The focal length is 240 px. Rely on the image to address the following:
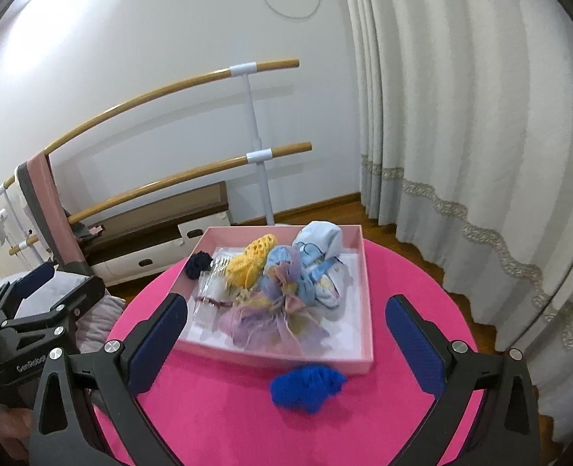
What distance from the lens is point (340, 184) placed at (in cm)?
174.2

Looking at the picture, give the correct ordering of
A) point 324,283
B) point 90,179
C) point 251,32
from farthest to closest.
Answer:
point 90,179 → point 251,32 → point 324,283

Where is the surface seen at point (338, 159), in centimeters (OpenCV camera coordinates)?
(37.8, -52.7, 161.8)

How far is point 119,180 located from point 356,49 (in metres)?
1.694

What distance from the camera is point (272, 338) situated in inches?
10.33

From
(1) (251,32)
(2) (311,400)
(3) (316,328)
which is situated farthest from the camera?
(1) (251,32)

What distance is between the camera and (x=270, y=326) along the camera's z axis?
0.894ft

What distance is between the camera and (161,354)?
77 mm

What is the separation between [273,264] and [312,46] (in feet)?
4.697

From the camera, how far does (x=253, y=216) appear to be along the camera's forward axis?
1.708m

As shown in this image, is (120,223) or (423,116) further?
(120,223)

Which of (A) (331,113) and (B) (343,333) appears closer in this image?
(B) (343,333)

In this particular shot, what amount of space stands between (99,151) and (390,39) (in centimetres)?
181.8

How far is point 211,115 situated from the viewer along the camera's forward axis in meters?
1.215

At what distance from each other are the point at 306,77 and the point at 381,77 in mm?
475

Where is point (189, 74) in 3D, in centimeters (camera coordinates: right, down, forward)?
(-54.7, -89.4, 103.6)

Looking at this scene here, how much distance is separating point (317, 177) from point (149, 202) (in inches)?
47.35

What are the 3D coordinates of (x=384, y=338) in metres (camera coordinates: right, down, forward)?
(0.125, 0.136, 0.264)

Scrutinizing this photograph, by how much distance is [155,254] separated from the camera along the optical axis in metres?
1.294

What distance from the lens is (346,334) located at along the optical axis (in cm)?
27.8

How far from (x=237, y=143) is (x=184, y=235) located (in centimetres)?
64.1

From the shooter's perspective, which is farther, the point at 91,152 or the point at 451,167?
the point at 91,152

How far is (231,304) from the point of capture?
32.5cm
